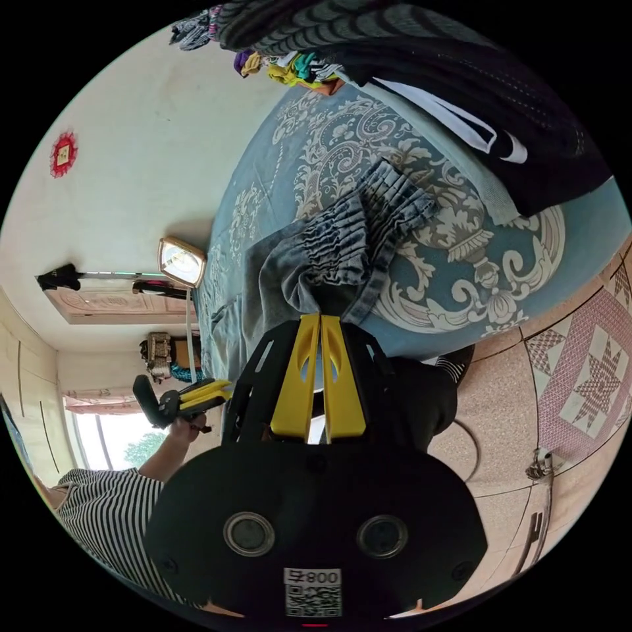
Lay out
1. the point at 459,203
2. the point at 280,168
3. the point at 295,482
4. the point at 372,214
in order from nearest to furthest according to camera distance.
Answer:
the point at 295,482
the point at 459,203
the point at 372,214
the point at 280,168

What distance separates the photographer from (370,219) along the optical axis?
189mm

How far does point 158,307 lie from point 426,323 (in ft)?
8.979

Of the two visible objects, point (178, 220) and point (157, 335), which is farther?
point (157, 335)

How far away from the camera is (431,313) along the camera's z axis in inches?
6.49

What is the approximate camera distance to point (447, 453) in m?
0.599

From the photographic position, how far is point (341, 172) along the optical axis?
0.250 meters

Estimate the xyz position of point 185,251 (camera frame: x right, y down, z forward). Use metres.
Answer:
(-0.955, -0.508, 1.071)

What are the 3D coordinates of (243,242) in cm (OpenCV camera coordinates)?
(-26.3, -27.8, 58.4)

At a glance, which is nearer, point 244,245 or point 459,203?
point 459,203

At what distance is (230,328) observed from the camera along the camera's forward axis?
61.3 centimetres

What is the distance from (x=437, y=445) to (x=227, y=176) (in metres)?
1.795

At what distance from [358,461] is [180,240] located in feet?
5.156

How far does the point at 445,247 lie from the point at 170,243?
152.9 cm

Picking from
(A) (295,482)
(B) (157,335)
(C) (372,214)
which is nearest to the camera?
(A) (295,482)

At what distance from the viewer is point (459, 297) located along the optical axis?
14.4 cm

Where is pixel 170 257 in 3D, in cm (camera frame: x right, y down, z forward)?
(-115.2, -50.2, 110.6)

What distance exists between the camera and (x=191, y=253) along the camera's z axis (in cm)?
109.3

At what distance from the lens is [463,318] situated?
0.149 m

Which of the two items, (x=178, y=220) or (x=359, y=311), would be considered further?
(x=178, y=220)

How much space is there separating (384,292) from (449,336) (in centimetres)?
8.7

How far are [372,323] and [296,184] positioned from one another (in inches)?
14.03

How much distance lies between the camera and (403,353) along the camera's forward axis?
0.205m
